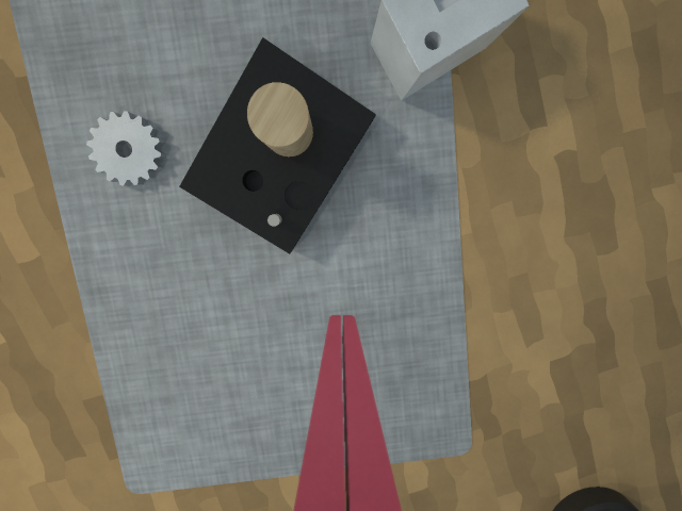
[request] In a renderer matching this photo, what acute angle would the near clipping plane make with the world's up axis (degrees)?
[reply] 81 deg
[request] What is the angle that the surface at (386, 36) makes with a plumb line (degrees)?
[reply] 0 deg
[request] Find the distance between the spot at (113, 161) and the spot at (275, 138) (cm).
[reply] 14.9 centimeters
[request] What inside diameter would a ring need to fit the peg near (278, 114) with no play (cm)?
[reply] 3.6 centimeters
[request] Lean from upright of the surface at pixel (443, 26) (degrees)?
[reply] 90 deg
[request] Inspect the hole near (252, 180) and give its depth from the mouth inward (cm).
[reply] 1.3 centimeters
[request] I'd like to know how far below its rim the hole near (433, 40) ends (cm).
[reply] 1.4 centimeters
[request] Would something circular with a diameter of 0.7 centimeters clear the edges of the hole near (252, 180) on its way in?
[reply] yes
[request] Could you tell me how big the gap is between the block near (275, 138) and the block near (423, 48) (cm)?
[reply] 2.7 centimeters
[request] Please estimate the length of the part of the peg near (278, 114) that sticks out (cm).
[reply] 5.3 centimeters
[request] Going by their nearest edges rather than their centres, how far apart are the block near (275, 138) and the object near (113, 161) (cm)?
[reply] 2.5 centimeters
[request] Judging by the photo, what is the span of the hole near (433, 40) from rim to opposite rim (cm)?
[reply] 1.0 centimeters
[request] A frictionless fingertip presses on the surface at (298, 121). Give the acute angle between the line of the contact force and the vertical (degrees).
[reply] 0 deg
